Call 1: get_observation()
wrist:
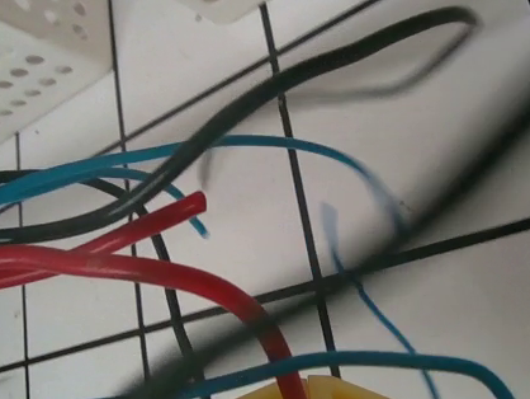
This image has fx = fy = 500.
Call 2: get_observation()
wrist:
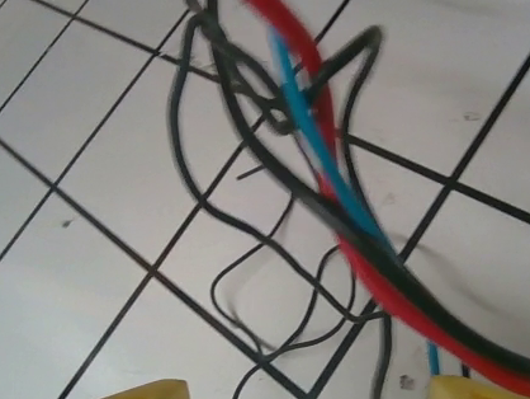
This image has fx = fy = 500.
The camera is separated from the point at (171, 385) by 8.5 centimeters.
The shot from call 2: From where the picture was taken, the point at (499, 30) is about 21.2 centimeters away.
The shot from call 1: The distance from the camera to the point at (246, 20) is 23.2 centimeters.
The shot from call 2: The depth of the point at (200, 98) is 27.7 centimeters.
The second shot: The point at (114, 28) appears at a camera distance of 34.0 centimeters.
